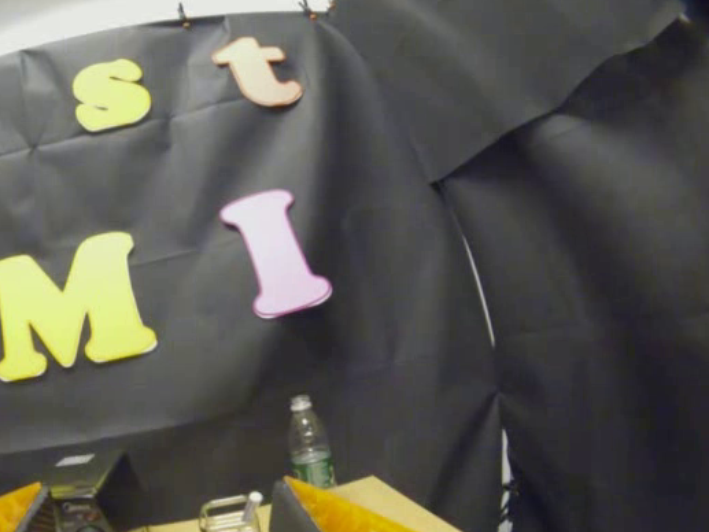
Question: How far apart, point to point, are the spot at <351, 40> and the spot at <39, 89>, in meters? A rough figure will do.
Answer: Somewhere around 0.93m.

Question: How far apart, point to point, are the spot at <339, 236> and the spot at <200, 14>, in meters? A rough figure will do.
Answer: Somewhere around 0.99m.

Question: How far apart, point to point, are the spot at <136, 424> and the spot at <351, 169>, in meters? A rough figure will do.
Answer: Somewhere around 0.81m.

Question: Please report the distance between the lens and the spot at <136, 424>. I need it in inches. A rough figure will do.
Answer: I'd estimate 28in.

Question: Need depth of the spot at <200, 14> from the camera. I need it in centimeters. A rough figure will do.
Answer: 121cm from the camera.

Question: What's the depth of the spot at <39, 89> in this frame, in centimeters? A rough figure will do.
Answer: Somewhere near 88cm.

